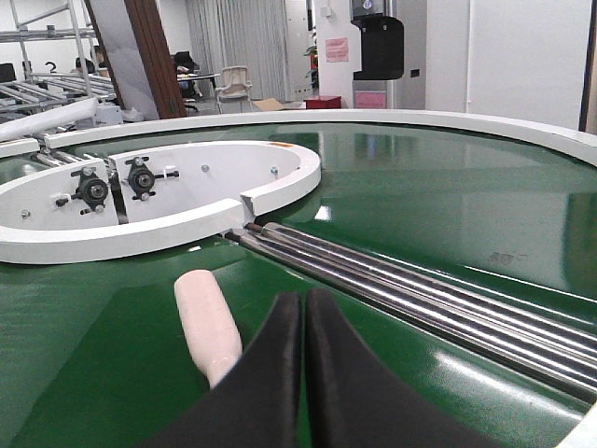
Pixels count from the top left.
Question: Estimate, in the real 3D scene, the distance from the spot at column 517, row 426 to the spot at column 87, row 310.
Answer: I'd say 42.3cm.

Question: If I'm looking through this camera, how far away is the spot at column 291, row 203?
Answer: Around 80.3cm.

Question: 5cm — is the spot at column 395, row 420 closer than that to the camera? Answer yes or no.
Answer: No

